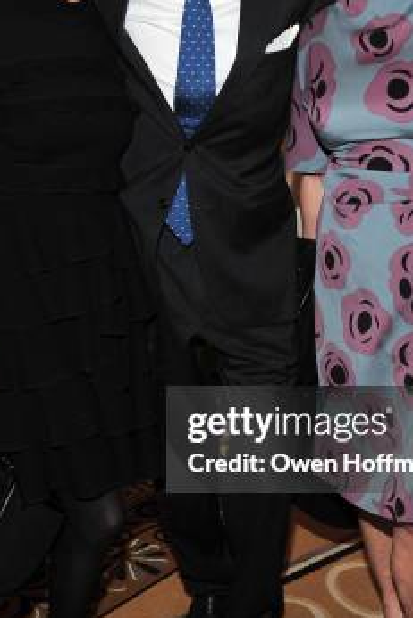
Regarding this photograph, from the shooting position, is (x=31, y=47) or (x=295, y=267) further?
(x=295, y=267)

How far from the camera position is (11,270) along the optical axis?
2.16 metres

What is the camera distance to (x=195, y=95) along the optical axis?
7.63 feet

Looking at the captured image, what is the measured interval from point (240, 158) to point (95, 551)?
0.96 meters

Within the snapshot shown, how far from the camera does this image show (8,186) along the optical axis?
7.04ft

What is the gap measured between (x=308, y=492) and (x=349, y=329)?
0.62 metres

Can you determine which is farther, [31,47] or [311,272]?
[311,272]

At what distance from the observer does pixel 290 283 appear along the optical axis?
99.2 inches

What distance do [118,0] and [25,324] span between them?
0.81 meters

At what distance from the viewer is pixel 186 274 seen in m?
2.44

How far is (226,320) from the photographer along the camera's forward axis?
246cm

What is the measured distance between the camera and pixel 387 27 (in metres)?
2.13

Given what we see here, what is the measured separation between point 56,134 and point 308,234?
2.44 feet

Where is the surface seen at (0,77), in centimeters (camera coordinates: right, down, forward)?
(-42, -48, 208)

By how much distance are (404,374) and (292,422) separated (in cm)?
51

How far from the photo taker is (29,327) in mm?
2187

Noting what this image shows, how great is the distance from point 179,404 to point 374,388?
1.79 ft

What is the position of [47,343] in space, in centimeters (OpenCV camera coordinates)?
(-34, 7, 220)

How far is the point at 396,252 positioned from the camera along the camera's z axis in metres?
2.18

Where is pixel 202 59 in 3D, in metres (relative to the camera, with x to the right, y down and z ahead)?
(-0.01, -0.58, 2.32)
